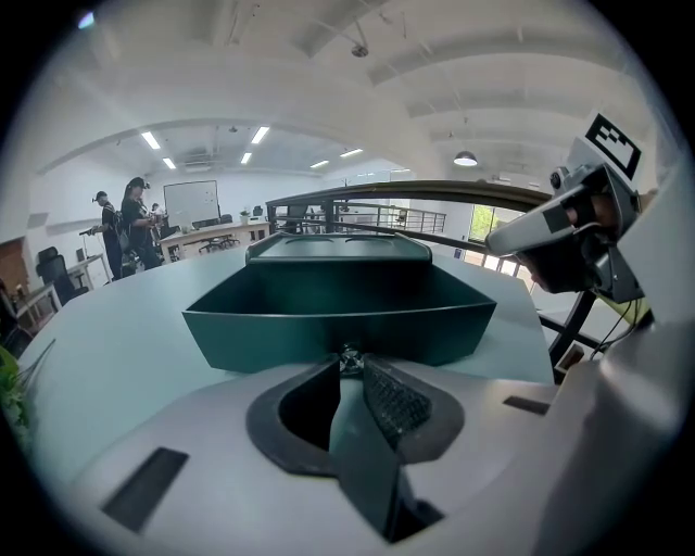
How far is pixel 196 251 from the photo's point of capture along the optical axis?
3.306 m

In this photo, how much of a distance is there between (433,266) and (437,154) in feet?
20.943

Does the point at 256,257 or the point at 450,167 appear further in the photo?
the point at 450,167

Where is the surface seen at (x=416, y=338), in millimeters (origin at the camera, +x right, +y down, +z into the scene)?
(58, 52, 128)

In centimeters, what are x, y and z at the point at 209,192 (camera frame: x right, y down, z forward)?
(-304.5, -184.3, 271.4)

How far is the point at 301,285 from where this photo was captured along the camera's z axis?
19.6cm

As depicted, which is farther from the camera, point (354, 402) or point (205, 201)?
point (205, 201)

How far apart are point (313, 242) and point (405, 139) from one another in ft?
15.482

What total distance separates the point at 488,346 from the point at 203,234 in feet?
6.662

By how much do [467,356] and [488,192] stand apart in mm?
571

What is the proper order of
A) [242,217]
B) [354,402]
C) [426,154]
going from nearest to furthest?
[354,402] < [242,217] < [426,154]

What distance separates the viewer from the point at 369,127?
2.571 metres

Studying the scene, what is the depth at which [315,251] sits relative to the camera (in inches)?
8.37

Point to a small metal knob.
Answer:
(349, 359)

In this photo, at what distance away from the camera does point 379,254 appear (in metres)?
0.202

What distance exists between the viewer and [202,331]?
4.29 inches

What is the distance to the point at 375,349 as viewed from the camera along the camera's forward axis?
0.412 feet

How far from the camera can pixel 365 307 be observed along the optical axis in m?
0.215
